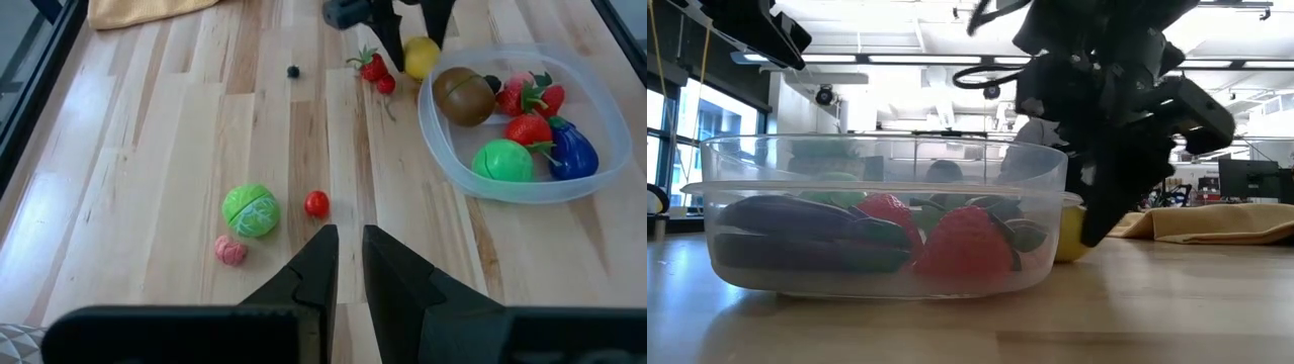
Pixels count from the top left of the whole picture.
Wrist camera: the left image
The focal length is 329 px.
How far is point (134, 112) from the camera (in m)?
0.389
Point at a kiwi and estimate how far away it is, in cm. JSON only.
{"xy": [464, 96], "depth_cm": 31.4}
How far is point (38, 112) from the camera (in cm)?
39.8
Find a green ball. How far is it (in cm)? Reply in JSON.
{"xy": [502, 161], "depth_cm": 27.8}
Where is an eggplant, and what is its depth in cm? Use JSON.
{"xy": [574, 152], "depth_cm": 29.2}
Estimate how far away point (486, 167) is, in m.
0.284
